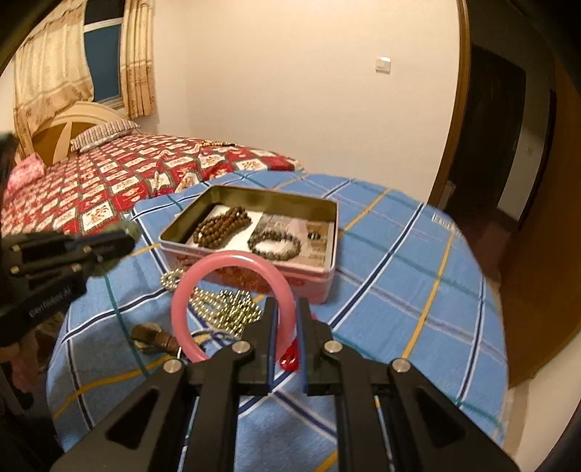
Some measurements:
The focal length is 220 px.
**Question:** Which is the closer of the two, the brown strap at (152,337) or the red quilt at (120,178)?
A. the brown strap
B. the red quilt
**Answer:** A. the brown strap

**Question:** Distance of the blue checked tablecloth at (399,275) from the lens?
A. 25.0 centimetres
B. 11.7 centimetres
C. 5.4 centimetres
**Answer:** A. 25.0 centimetres

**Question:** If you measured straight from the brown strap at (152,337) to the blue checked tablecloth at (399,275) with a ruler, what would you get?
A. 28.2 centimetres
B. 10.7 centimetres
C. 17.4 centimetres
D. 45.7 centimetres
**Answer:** A. 28.2 centimetres

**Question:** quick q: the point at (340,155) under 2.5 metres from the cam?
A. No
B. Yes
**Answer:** B. Yes

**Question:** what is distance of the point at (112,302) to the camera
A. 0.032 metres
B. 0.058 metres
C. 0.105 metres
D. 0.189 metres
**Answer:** D. 0.189 metres

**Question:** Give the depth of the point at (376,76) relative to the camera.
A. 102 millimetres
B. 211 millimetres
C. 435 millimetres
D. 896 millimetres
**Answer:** D. 896 millimetres

